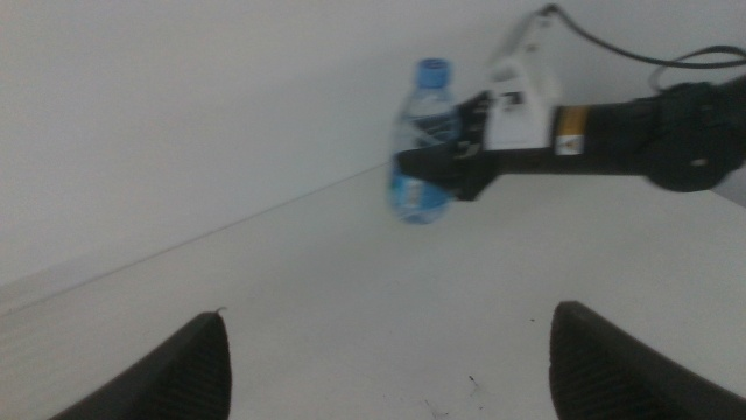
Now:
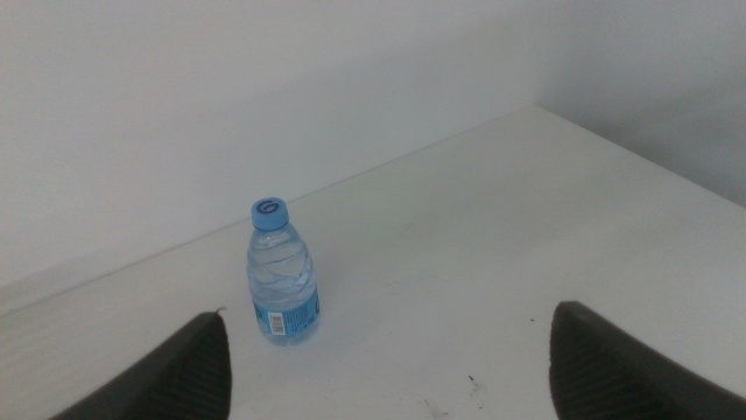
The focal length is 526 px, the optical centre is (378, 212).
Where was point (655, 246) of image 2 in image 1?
[656, 247]
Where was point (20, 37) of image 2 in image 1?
[21, 37]
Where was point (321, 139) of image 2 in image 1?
[321, 139]
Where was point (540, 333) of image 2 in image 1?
[540, 333]
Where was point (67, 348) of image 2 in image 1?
[67, 347]
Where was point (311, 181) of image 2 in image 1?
[312, 180]
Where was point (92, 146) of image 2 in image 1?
[93, 145]
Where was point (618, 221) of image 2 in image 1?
[618, 221]
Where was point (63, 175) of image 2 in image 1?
[64, 174]
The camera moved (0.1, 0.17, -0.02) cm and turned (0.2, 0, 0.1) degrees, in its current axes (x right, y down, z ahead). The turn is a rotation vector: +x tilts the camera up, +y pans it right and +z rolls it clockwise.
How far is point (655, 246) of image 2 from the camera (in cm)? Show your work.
Match in image 1: (656, 247)
Lens distortion: small
With the camera's turn undone = (656, 247) rotated by (-0.2, 0, -0.1) degrees = (656, 248)
Shift in y = 248 - 246 = 2 px, too small to triangulate
Estimated depth ≈ 64.3 cm
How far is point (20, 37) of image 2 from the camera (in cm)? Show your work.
Match in image 1: (21, 37)
Lens distortion: small
With the camera's turn undone = (21, 37) rotated by (-0.2, 0, -0.1) degrees = (21, 40)
Shift in y = 40 - 37 = 3 px, too small to triangulate
Estimated depth ≈ 47.3 cm
